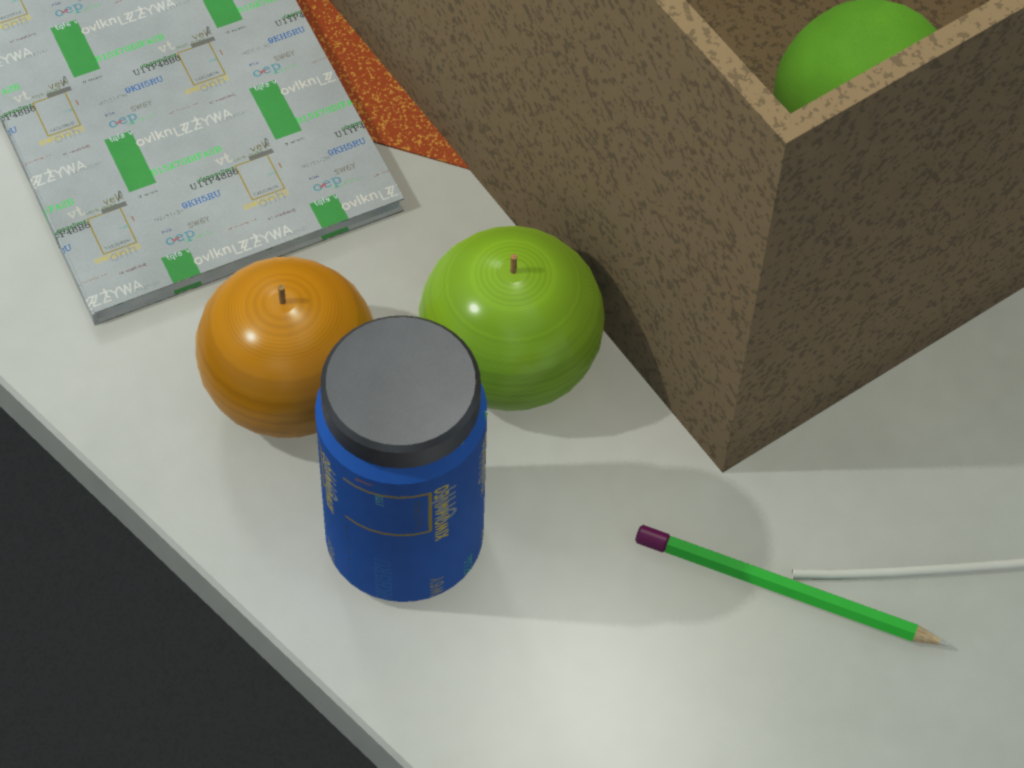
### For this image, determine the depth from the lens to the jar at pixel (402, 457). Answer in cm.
The jar at pixel (402, 457) sits about 89.5 cm away.

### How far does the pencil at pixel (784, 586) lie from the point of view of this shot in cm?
About 99.2 cm.

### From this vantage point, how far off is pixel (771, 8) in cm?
I'd estimate 114.5 cm.

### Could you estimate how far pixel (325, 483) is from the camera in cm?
I'd estimate 94.3 cm.

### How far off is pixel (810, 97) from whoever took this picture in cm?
Pixel (810, 97) sits about 104.7 cm away.

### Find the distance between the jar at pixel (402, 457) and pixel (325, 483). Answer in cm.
Just about 5.8 cm.

